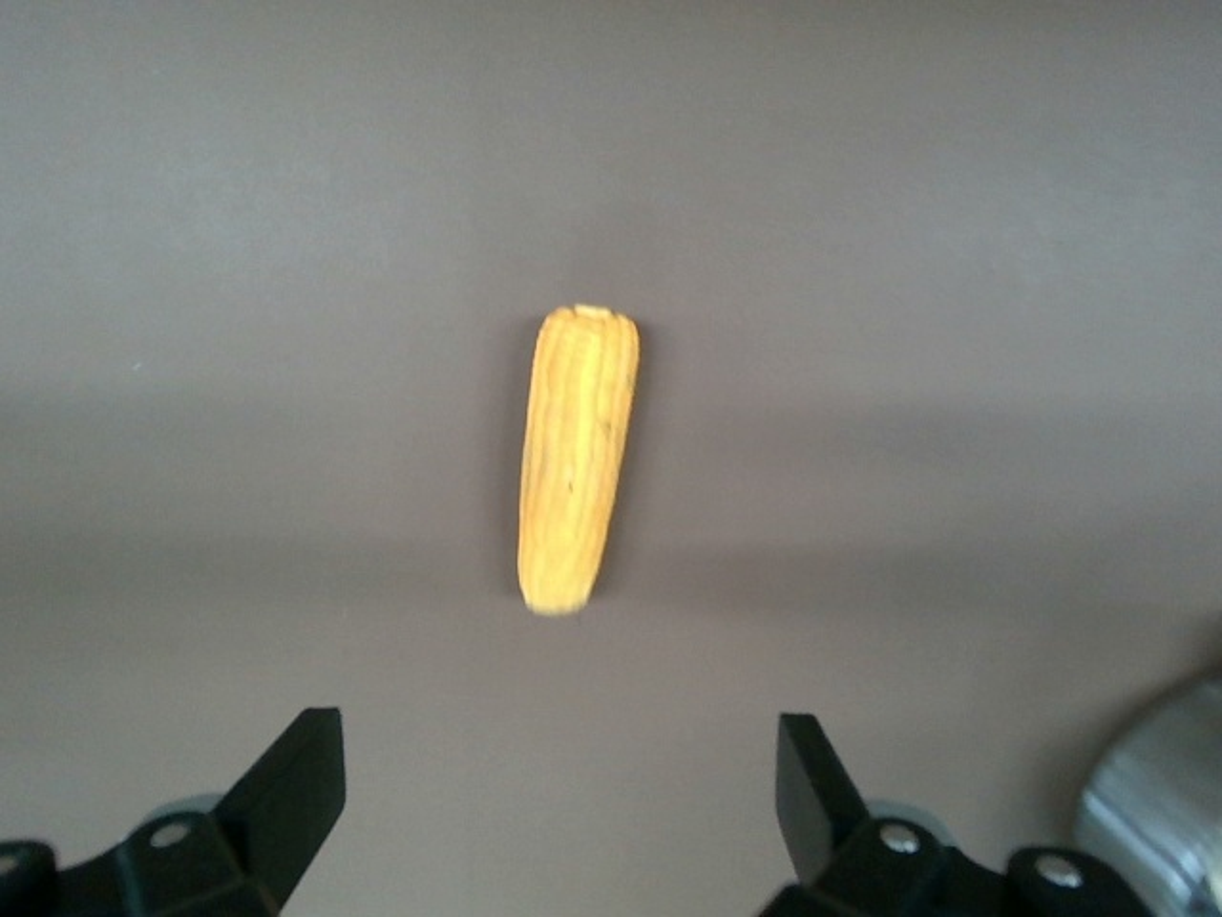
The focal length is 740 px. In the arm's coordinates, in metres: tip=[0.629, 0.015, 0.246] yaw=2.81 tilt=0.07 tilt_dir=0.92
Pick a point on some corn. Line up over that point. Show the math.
Corn: pixel (577, 463)
Going straight down, the gripper lands at: (599, 505)
Gap right in the picture ~ -0.009 m
Gap up in the picture ~ 0.023 m
Picture right, in the arm's axes = (cos(yaw), sin(yaw)) = (cos(2.81), sin(2.81)) = (-0.946, 0.326)
Picture up, in the arm's axes = (-sin(yaw), cos(yaw)) = (-0.326, -0.946)
Move = gap right * picture right + gap up * picture up = -0.009 * (-0.946, 0.326) + 0.023 * (-0.326, -0.946) = (0.001, -0.025) m
Goal = tip + move = (0.629, 0.015) + (0.001, -0.025) = (0.630, -0.010) m
Length of the move = sqrt(0.001**2 + (-0.025)**2) = 0.025 m
Lined up before the move (within 0.02 m)? 0.025 >= 0.02, so no
